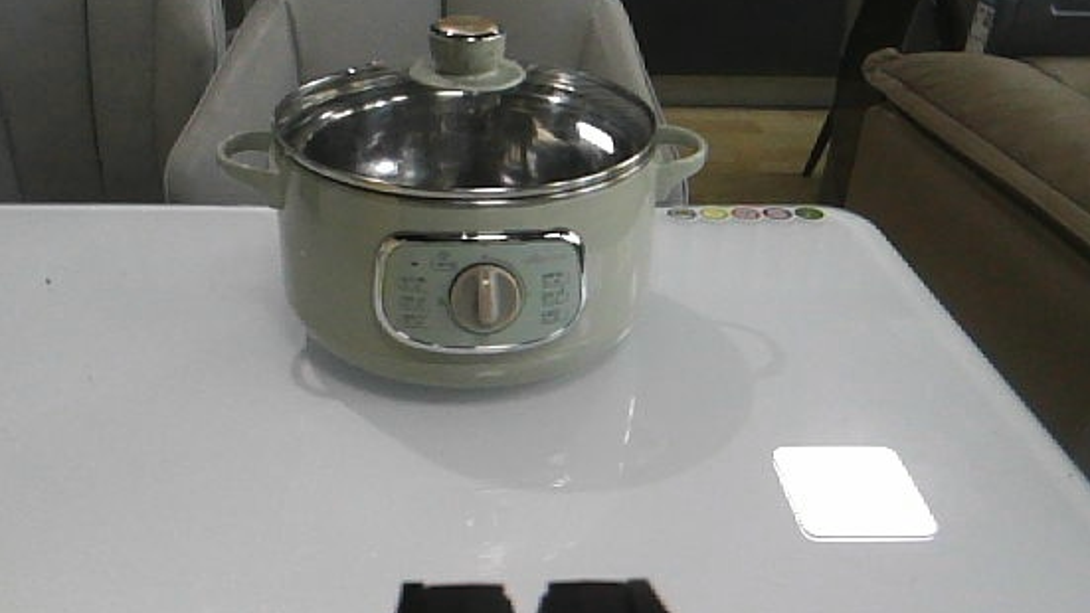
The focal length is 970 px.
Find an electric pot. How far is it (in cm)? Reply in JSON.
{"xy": [463, 198], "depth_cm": 51.8}
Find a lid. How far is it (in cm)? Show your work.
Position in the image: (568, 119)
Edge pixels: (277, 108), (649, 108)
Size in pixels = 649 - 277 = 372 px
True size: about 23.6 cm
Distance = focal length * true size / size in pixels = 970 * 23.6 / 372 = 61.5 cm
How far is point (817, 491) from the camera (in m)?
0.548
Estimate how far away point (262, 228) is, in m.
0.797
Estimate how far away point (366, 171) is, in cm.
54.1
